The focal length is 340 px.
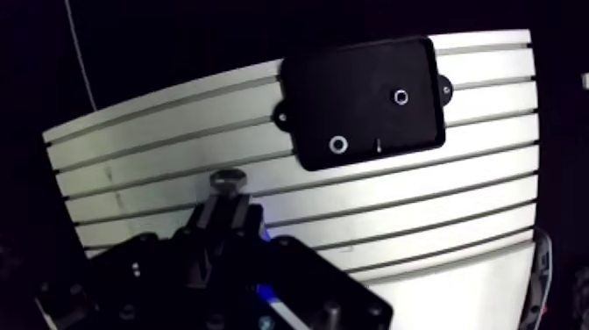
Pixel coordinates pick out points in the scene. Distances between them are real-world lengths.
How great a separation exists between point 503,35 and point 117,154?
23.70 inches

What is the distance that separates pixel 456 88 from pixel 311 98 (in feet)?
0.667

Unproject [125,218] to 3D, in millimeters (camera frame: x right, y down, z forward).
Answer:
(-269, 72, 498)

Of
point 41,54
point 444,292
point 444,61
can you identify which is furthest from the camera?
point 41,54

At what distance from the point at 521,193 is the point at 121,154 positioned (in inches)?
24.97

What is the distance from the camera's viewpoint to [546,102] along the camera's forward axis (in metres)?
0.500

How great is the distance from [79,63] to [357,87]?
155.4 centimetres

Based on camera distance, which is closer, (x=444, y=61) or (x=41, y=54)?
(x=444, y=61)

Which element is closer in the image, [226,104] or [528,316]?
[226,104]

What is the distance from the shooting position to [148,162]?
46.4 cm

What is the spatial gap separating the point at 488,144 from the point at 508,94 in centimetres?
8.2

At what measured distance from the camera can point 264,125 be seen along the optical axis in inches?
17.35

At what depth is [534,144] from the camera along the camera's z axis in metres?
0.428

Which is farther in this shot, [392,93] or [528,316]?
[528,316]

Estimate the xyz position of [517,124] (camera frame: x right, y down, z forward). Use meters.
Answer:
(0.339, -0.075, 0.416)

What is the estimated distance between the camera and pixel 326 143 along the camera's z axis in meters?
0.439

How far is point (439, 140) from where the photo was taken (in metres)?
0.422

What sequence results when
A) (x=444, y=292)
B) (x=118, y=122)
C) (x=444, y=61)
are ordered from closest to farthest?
(x=444, y=61), (x=118, y=122), (x=444, y=292)

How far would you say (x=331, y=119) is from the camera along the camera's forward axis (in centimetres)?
42.9

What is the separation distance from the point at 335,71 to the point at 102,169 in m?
0.379

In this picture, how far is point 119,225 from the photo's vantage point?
0.498 m

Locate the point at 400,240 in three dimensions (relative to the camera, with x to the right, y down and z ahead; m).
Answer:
(0.165, 0.099, 0.480)

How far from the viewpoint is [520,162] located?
17.04 inches
